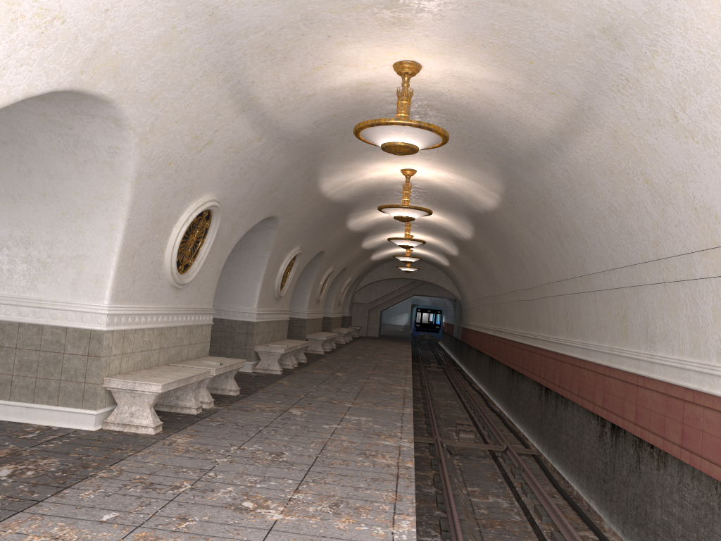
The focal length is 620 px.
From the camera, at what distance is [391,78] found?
6960mm

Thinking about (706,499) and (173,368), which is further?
(173,368)

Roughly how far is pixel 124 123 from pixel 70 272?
1820mm

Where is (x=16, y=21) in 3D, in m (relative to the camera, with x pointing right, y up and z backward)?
(-1.99, 1.44, -3.62)

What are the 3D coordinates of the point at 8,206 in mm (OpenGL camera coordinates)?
(-3482, 630, -6170)

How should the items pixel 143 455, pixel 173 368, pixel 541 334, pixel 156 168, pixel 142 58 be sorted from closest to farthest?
1. pixel 142 58
2. pixel 143 455
3. pixel 156 168
4. pixel 173 368
5. pixel 541 334

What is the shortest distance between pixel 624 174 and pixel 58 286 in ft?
18.8

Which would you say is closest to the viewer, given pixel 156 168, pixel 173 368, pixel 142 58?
pixel 142 58

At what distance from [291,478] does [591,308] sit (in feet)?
18.1

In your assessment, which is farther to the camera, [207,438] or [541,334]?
[541,334]

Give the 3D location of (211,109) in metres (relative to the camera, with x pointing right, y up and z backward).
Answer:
(-1.47, 1.58, -6.15)

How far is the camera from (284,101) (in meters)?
6.93

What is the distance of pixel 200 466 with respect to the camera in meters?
5.16

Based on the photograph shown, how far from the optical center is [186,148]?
21.0 feet

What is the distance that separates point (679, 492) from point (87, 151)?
6406 millimetres

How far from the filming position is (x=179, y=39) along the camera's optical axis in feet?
15.9

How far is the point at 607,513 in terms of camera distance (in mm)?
7938

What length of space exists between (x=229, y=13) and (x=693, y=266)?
4503 mm

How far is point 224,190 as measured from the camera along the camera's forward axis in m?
8.03

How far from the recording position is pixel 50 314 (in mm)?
6204

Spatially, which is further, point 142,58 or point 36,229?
point 36,229

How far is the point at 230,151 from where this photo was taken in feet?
23.9

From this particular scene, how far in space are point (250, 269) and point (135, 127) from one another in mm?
6843
